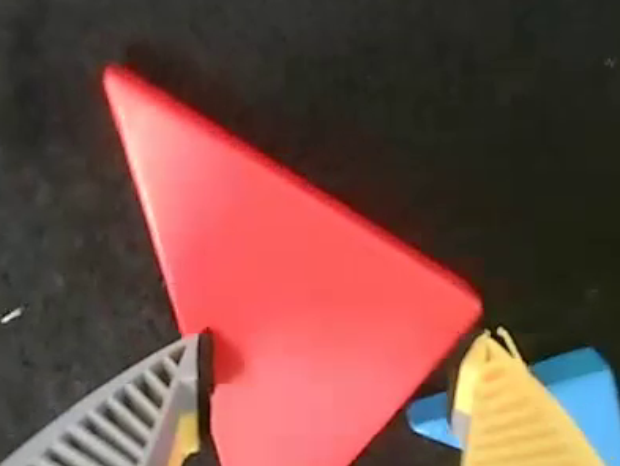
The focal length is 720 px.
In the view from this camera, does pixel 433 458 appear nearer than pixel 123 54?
No

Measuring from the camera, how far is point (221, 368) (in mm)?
114

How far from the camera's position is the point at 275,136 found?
0.351ft

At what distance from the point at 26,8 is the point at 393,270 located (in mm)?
65

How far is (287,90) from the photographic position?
0.343ft

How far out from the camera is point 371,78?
10.5 cm

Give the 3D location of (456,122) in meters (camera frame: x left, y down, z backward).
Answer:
(-0.021, -0.016, -0.109)

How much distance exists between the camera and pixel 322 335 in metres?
0.112

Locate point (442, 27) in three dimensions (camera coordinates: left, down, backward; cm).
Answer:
(-1.8, -2.9, -10.4)

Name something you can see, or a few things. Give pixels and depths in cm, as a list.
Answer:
- red triangle [280,274]: 10.8 cm

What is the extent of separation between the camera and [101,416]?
99 millimetres

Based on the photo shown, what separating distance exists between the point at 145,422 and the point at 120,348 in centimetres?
1.9

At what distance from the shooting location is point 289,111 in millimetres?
106

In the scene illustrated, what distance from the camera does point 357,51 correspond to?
4.08 inches

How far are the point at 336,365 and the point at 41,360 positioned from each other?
0.049 metres

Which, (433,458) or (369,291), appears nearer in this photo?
(369,291)

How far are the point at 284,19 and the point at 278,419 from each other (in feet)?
0.205
